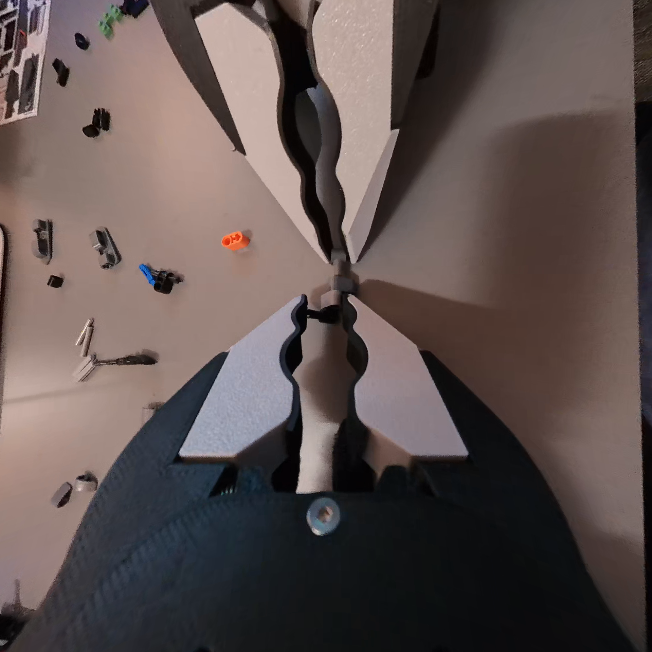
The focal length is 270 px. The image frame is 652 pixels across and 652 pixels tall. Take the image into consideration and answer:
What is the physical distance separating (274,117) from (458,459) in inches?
5.02

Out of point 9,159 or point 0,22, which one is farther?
point 0,22

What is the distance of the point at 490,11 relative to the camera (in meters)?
0.141

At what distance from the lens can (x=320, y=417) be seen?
0.154 m

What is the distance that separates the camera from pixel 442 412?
7.3 centimetres

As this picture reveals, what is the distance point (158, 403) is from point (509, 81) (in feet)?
0.912

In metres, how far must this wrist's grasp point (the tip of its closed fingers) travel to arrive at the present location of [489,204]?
0.094

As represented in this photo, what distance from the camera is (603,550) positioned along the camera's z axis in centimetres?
11.3

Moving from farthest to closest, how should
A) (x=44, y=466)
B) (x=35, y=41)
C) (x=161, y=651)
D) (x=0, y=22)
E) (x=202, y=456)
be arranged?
(x=0, y=22), (x=35, y=41), (x=44, y=466), (x=202, y=456), (x=161, y=651)

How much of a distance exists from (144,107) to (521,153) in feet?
0.870

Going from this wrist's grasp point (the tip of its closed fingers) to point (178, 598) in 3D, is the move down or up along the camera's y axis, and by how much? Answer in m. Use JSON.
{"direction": "down", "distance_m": 0.056}

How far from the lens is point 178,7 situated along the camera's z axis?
8.9 centimetres

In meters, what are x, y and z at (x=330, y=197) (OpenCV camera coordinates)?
(0.003, -0.076, 0.162)

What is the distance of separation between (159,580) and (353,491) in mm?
121

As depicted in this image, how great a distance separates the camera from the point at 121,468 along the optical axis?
60mm

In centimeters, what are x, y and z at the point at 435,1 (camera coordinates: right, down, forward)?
(3.0, -8.9, 7.5)

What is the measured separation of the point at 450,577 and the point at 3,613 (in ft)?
1.270

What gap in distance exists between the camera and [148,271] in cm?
19.4

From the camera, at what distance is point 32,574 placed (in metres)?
0.216

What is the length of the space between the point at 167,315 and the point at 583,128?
0.834 feet

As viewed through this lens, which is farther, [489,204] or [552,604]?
[489,204]

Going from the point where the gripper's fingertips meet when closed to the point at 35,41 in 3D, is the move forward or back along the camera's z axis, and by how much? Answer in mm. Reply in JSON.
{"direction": "forward", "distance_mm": 113}

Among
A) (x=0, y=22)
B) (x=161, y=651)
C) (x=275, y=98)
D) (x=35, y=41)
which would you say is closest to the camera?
(x=161, y=651)

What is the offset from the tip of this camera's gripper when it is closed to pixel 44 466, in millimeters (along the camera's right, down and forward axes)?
(-226, 129, 69)

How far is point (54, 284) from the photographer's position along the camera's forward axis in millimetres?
225

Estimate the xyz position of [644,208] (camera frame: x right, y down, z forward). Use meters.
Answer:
(0.147, -0.054, 0.126)

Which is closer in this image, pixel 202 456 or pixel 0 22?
pixel 202 456
